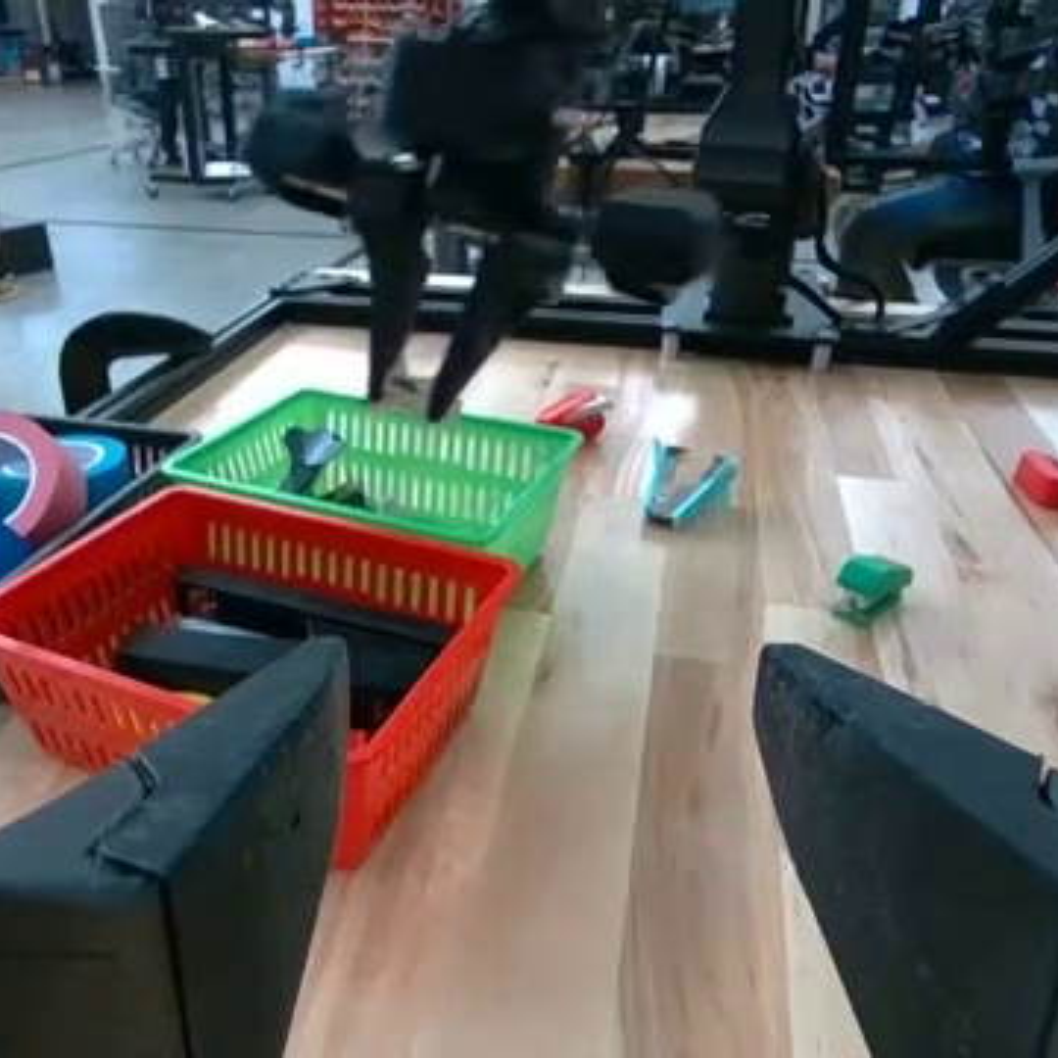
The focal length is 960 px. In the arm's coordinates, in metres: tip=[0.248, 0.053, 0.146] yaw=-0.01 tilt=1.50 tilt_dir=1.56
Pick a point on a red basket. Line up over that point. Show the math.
Red basket: pixel (48, 621)
Going straight down, the gripper lands: below the picture
Error right in the picture ≈ -0.159 m
Error up in the picture ≈ 0.197 m
Picture right, in the arm's axes = (cos(yaw), sin(yaw)) = (cos(-0.01), sin(-0.01)) = (1.000, -0.010)
Picture up, in the arm's axes = (-sin(yaw), cos(yaw)) = (0.010, 1.000)
Move = error right * picture right + error up * picture up = -0.159 * (1.000, -0.010) + 0.197 * (0.010, 1.000) = (-0.157, 0.199) m
New position = tip + move = (0.248, 0.053) + (-0.157, 0.199) = (0.091, 0.252) m
Distance to move = sqrt((-0.157)^2 + 0.199^2) = 0.253 m
Lined up before moving (within 0.02 m)? 0.253 >= 0.02, so no
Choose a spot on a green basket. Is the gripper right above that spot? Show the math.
Green basket: pixel (468, 474)
Going straight down, the gripper lands: below the picture
Error right in the picture ≈ -0.013 m
Error up in the picture ≈ 0.337 m
Picture right, in the arm's axes = (cos(yaw), sin(yaw)) = (cos(-0.01), sin(-0.01)) = (1.000, -0.010)
Picture up, in the arm's axes = (-sin(yaw), cos(yaw)) = (0.010, 1.000)
Move = error right * picture right + error up * picture up = -0.013 * (1.000, -0.010) + 0.337 * (0.010, 1.000) = (-0.010, 0.337) m
New position = tip + move = (0.248, 0.053) + (-0.010, 0.337) = (0.238, 0.390) m
Distance to move = sqrt((-0.010)^2 + 0.337^2) = 0.337 m
Lined up (within 0.02 m)? 0.337 >= 0.02, so no
